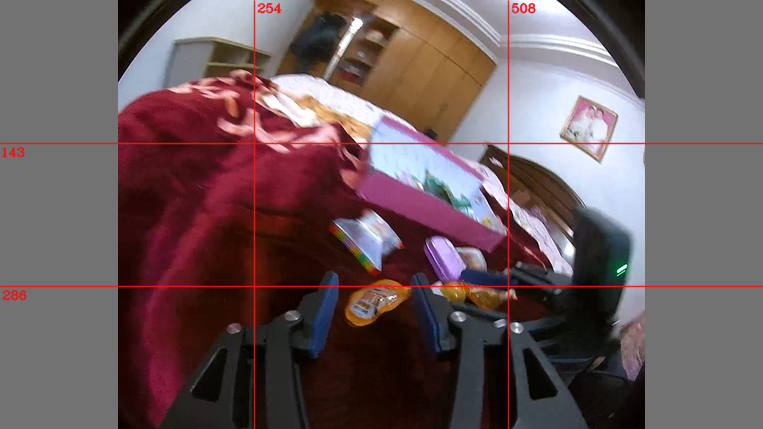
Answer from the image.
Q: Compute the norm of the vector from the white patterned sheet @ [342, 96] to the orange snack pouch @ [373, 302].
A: It comes to 105cm.
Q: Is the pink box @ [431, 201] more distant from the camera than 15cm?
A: yes
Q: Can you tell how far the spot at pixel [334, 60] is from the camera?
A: Around 230cm.
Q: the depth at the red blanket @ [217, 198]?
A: Roughly 13cm.
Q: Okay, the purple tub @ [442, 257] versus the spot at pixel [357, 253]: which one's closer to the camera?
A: The spot at pixel [357, 253], I think.
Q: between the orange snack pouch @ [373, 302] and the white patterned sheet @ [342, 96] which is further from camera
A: It would be the white patterned sheet.
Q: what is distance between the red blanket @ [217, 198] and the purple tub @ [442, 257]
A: My estimate is 22cm.
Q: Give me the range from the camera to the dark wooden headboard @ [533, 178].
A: I'd estimate 148cm.
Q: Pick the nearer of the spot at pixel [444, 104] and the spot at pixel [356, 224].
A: The spot at pixel [356, 224].
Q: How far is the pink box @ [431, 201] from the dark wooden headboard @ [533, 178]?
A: Estimated: 198cm.
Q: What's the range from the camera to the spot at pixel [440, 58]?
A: About 211cm from the camera.
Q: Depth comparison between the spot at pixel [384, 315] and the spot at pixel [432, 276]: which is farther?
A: The spot at pixel [432, 276] is further away.
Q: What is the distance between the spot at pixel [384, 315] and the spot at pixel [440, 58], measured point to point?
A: Close to 339cm.
